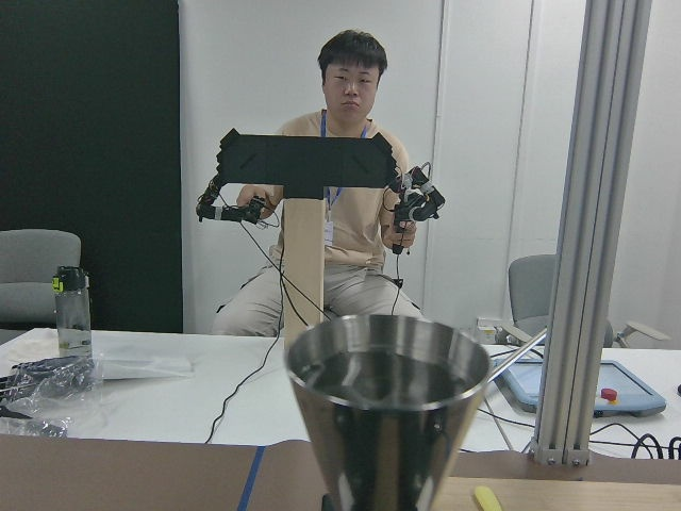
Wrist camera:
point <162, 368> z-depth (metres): 1.11
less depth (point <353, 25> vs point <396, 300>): point <396, 300>
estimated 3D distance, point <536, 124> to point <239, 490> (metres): 2.36
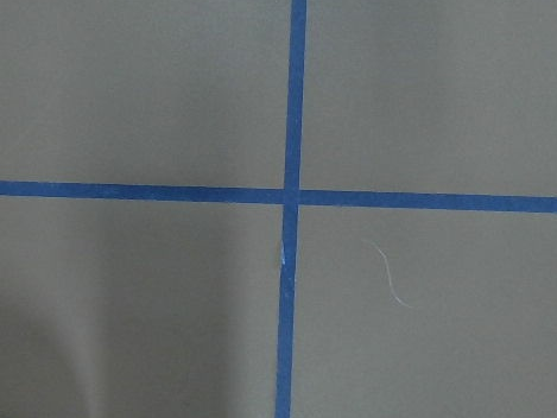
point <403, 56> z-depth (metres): 0.36
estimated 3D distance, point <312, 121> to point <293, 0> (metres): 0.08
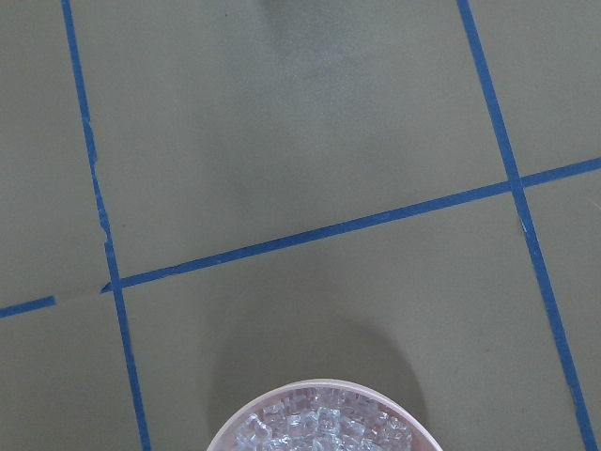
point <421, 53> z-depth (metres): 0.42
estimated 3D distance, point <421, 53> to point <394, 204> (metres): 0.15
